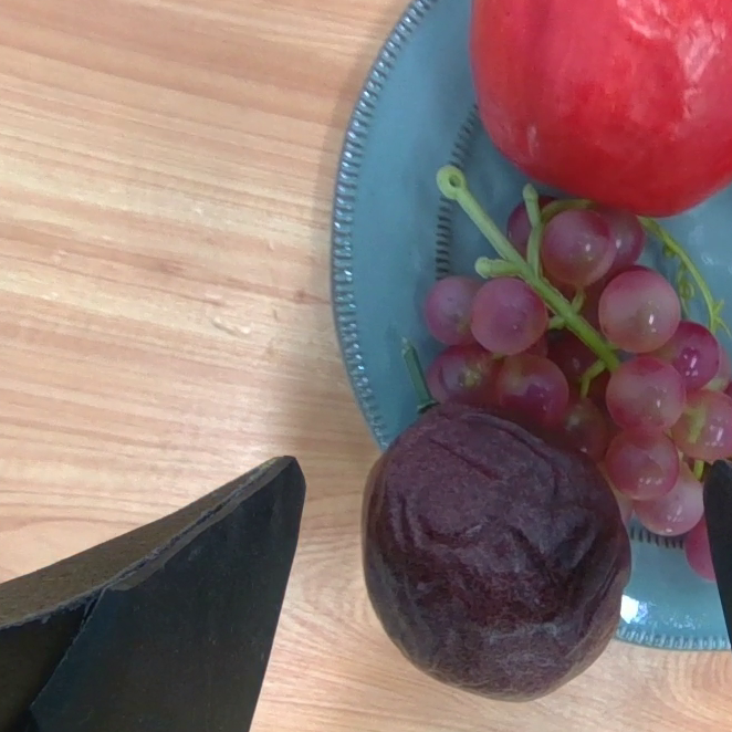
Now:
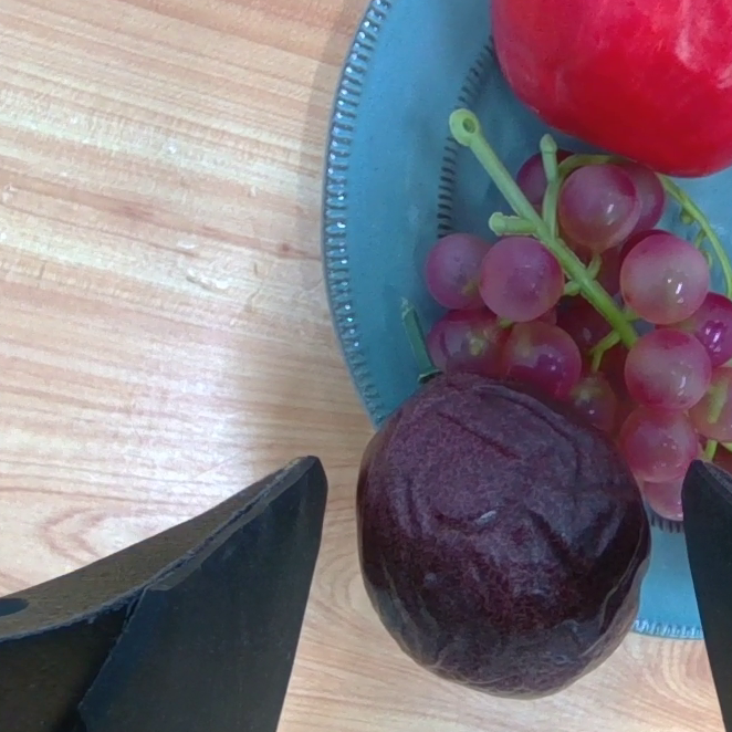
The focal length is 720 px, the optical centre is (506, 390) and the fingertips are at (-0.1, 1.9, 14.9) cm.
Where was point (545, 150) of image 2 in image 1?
[527, 198]
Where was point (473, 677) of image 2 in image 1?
[465, 679]
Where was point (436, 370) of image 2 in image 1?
[432, 402]
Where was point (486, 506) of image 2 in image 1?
[471, 522]
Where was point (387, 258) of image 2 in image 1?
[390, 301]
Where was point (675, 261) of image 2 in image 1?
[646, 294]
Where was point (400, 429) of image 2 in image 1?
[396, 455]
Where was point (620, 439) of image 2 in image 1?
[606, 460]
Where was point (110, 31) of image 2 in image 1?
[145, 111]
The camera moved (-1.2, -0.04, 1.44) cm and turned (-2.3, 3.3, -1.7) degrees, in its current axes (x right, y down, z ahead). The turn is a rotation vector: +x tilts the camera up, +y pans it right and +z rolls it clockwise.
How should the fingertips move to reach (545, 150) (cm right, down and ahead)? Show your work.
In image 1: (527, 198)
Lens distortion: small
Corrected for the turn = (527, 198) rotated by (2.3, -3.3, 1.7) degrees = (492, 167)
Disparity in x = 492 - 545 = -53 px
Pixels from centre = 492 - 506 = -14 px
Depth = (focal length * move right - pixels from centre * move ahead) / disparity = (720 * (-1.2) - (-14) * 1.44) / (-53) = (-864 - (-20.16)) / (-53) = -843.84 / (-53) = 15.9 cm
Right of the camera = (x - centre x) * depth / focal length = (545 - 506) * 15.9 / 720 = 0.9 cm
Down from the camera = (y - centre y) * depth / focal length = (150 - 390) * 15.9 / 720 = -5.3 cm
From the fingertips = (right, down, depth) - fingertips = (0.9, -5.3, 15.9) - (-0.1, 1.9, 14.9) = (1.0, -7.2, 1.0) cm
Between the fingers? no
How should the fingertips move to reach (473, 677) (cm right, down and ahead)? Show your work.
In image 1: (465, 679)
Lens distortion: small
Corrected for the turn = (465, 679) rotated by (2.3, -3.3, 1.7) degrees = (416, 645)
Disparity in x = 416 - 473 = -57 px
Pixels from centre = 416 - 506 = -90 px
Depth = (focal length * move right - pixels from centre * move ahead) / disparity = (720 * (-1.2) - (-90) * 1.44) / (-57) = (-864 - (-129.6)) / (-57) = -734.4 / (-57) = 12.9 cm
Right of the camera = (x - centre x) * depth / focal length = (473 - 506) * 12.9 / 720 = -0.6 cm
Down from the camera = (y - centre y) * depth / focal length = (677 - 390) * 12.9 / 720 = 5.1 cm
From the fingertips = (right, down, depth) - fingertips = (-0.6, 5.1, 12.9) - (-0.1, 1.9, 14.9) = (-0.5, 3.2, -2.0) cm
Between the fingers? maybe
